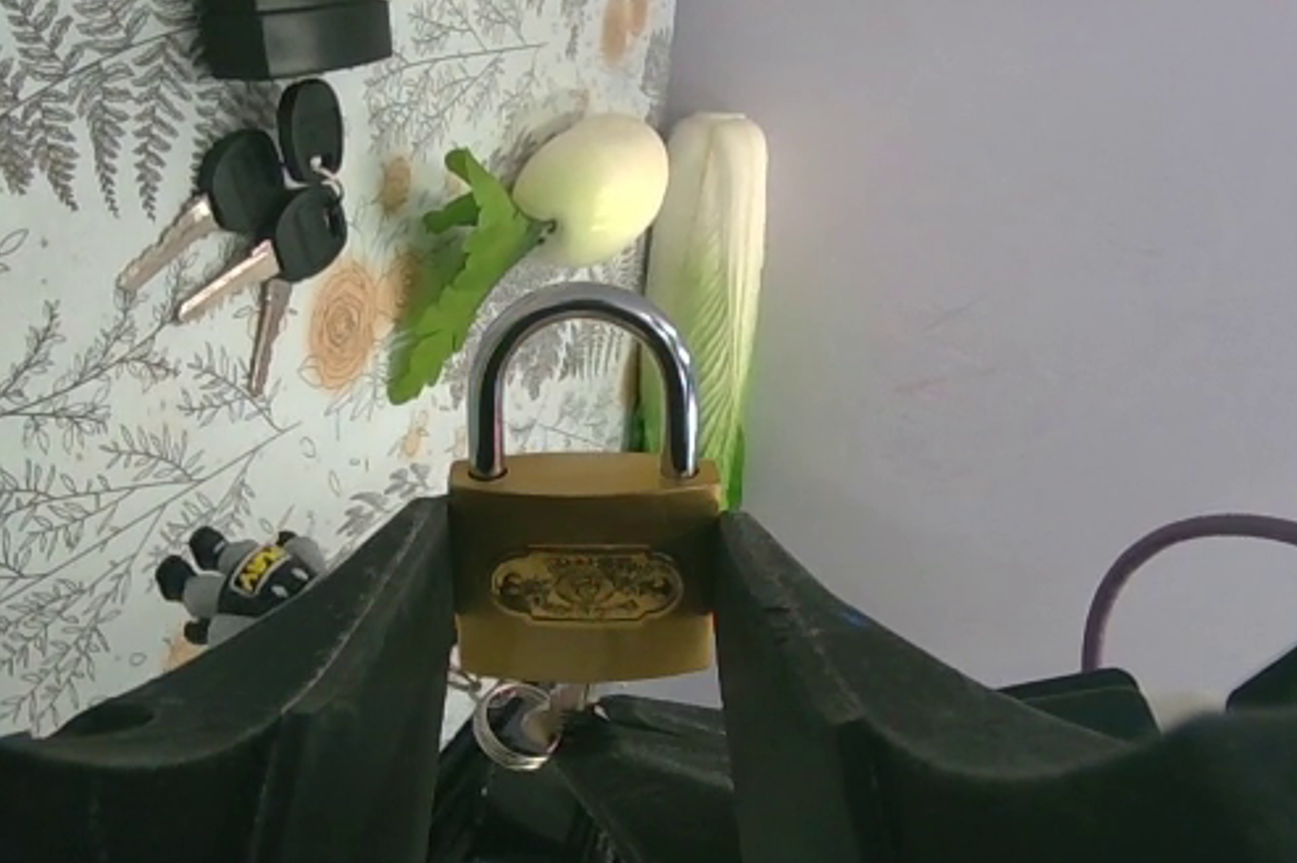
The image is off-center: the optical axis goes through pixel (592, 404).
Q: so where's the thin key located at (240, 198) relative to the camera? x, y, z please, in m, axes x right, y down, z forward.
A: -0.097, -0.057, 0.284
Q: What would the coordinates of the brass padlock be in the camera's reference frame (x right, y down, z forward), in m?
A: -0.002, 0.019, 0.136
